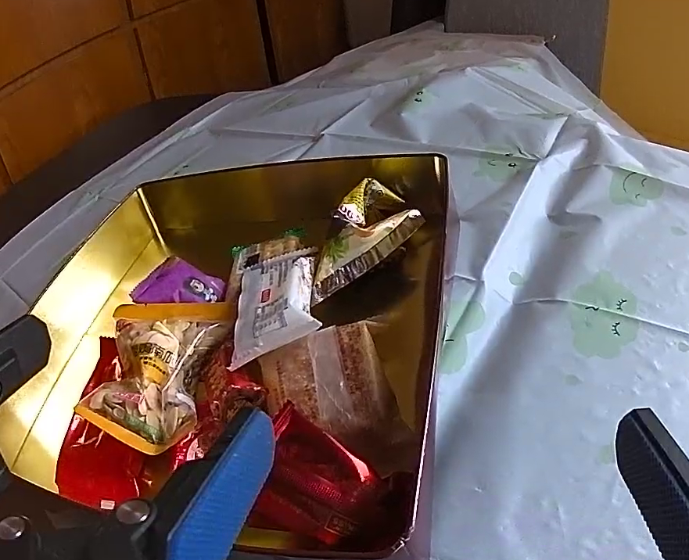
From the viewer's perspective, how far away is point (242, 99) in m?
0.701

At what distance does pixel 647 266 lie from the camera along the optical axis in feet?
0.898

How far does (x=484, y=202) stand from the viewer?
1.182 feet

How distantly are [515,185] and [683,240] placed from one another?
0.462 ft

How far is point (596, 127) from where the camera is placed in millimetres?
415

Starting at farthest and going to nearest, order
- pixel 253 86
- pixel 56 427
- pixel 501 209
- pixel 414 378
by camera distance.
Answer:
pixel 253 86 → pixel 501 209 → pixel 56 427 → pixel 414 378

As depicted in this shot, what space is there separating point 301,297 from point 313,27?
1338 mm

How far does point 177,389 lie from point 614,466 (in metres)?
0.218

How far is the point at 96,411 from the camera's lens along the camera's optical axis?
0.730ft

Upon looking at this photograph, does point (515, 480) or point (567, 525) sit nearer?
point (567, 525)

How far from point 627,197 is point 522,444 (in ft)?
0.781

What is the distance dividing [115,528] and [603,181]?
39.5 cm

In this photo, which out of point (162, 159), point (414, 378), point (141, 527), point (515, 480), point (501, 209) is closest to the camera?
point (141, 527)

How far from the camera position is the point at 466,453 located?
210 mm

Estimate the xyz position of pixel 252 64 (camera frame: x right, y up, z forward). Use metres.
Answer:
(-0.272, 0.576, 1.204)

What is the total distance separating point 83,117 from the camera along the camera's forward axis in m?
0.867

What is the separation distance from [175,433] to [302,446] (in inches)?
3.01

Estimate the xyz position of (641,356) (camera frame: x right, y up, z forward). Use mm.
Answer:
(160, -43, 225)

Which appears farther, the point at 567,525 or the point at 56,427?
the point at 56,427

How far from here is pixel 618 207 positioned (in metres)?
0.323

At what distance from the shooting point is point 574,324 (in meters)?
0.251

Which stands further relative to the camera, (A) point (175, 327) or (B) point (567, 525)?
(A) point (175, 327)

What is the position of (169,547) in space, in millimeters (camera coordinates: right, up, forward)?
(-32, -44, 69)
